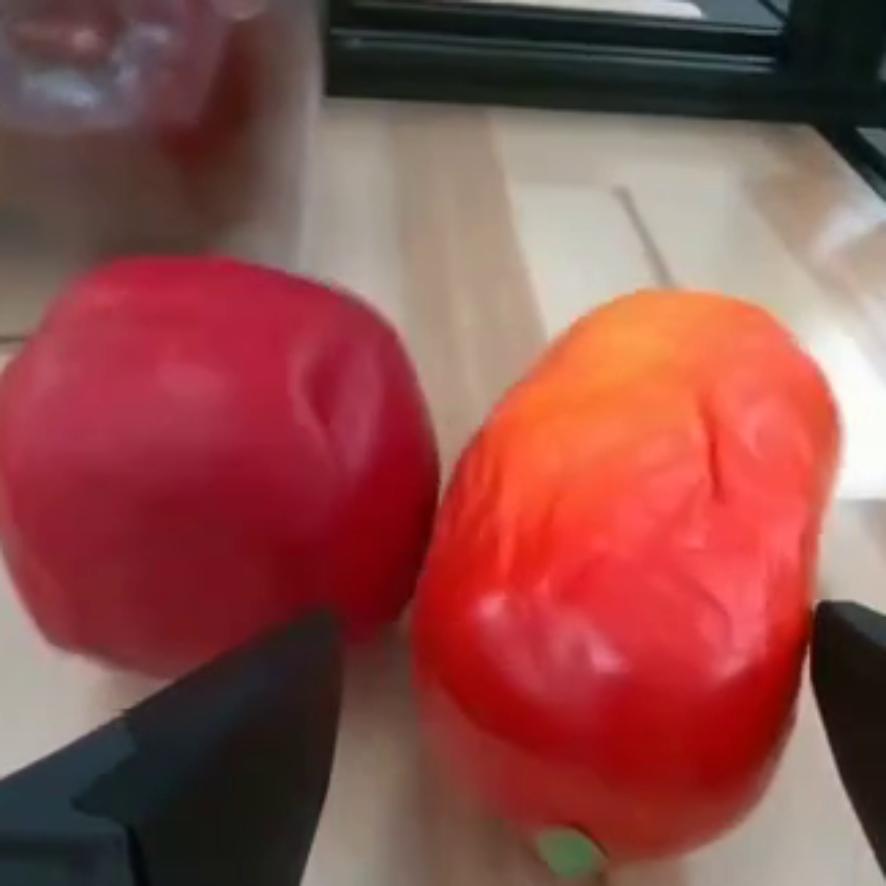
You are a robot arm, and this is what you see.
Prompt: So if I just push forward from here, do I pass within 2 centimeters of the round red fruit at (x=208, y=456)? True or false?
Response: False.

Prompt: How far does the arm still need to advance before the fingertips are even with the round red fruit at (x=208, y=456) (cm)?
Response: It's 1.1 centimeters.

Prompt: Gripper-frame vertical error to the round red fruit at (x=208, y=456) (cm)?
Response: It's 2.0 centimeters up in the gripper's frame.

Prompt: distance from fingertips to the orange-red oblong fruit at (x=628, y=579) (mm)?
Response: Approximately 11 millimeters.

